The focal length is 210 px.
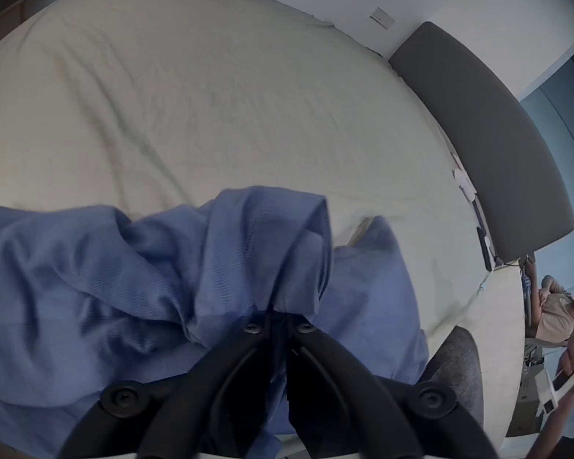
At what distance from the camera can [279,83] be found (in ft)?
0.797

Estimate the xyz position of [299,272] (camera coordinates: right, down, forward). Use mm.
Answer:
(7, 24, 115)

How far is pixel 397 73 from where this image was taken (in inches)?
40.45

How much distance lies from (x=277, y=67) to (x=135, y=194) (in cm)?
29.0

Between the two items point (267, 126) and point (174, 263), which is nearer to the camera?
point (174, 263)

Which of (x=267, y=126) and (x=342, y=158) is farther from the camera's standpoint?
(x=342, y=158)

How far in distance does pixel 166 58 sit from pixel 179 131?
141mm

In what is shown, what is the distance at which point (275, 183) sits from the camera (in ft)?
0.564

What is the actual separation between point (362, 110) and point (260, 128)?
0.262 meters

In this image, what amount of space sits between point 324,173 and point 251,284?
142 mm

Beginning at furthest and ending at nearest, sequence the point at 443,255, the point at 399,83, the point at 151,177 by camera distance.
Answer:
1. the point at 399,83
2. the point at 443,255
3. the point at 151,177

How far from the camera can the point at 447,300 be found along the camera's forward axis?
265 mm

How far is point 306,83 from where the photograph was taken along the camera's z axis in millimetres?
279

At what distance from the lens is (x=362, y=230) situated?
0.680 feet

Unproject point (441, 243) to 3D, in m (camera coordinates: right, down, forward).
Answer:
(0.278, 0.026, 0.309)

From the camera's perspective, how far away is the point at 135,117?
0.128 m

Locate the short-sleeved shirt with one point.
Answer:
[85,295]

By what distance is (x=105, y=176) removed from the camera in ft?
0.342
